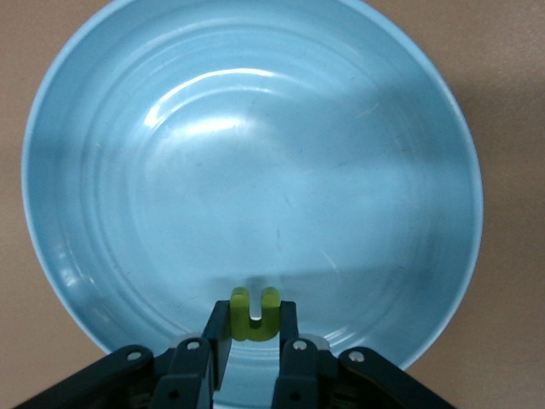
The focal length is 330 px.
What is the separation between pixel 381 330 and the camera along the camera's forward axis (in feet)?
0.521

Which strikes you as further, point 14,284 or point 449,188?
point 14,284

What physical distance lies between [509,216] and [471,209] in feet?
0.125

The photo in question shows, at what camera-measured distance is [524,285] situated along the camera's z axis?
156 mm

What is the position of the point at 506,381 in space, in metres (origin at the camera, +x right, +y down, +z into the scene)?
(0.122, 0.091, 0.173)

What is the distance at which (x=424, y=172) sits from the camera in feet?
0.453

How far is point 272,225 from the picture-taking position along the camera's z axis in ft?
0.528

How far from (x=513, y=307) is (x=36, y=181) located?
9.25 inches

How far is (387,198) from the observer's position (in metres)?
0.149

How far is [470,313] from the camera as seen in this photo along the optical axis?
0.538ft

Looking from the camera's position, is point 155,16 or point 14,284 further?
point 14,284

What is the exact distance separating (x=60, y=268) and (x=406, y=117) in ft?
0.582

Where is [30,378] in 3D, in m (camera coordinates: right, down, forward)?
(-0.167, 0.116, 0.224)

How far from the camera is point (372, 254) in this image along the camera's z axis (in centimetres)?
15.7

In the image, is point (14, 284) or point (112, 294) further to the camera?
point (14, 284)

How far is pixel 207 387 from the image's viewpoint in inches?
4.06

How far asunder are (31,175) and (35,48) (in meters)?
0.062
